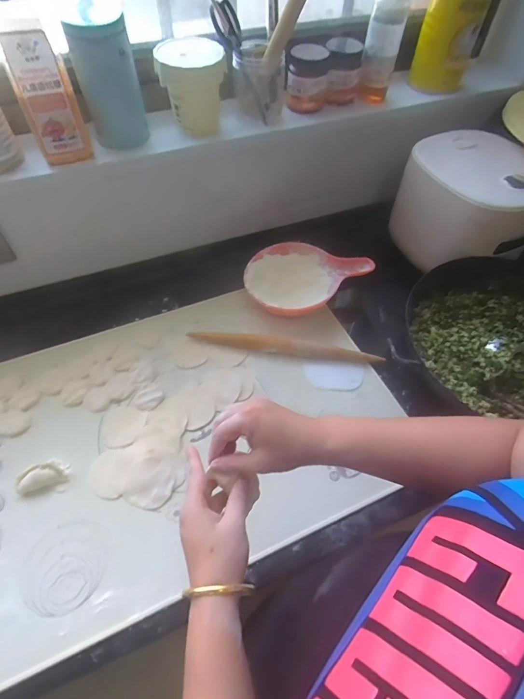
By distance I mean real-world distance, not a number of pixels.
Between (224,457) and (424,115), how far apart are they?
0.76 meters

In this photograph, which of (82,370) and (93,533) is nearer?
(93,533)

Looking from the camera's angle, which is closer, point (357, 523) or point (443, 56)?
point (357, 523)

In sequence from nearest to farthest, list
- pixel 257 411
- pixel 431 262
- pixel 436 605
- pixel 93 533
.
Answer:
pixel 436 605 < pixel 257 411 < pixel 93 533 < pixel 431 262

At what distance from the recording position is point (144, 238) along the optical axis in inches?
30.04

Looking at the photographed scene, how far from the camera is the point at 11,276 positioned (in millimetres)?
661

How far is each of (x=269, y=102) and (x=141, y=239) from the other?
34.4 cm

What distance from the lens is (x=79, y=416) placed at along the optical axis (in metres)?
0.58

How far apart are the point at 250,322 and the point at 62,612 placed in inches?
18.88

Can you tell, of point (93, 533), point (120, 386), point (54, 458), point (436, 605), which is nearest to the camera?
point (436, 605)

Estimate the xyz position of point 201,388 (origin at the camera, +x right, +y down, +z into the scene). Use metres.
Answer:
(-0.099, 0.064, 0.620)

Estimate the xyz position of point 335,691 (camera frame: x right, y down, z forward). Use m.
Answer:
(0.037, 0.174, 0.194)

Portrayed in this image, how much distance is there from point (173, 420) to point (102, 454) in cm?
11.0

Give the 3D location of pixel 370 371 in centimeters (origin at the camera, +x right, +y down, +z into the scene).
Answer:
(18.1, 3.7, 63.6)

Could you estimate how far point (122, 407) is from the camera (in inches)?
23.51

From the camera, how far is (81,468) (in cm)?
54.1

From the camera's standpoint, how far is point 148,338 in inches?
26.71

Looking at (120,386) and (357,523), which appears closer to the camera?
(357,523)

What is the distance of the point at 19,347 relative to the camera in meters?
0.78

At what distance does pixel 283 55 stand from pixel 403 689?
2.496ft

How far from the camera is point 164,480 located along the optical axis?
0.53 metres

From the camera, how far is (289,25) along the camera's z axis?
0.56 metres

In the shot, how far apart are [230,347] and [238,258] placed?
0.27 meters
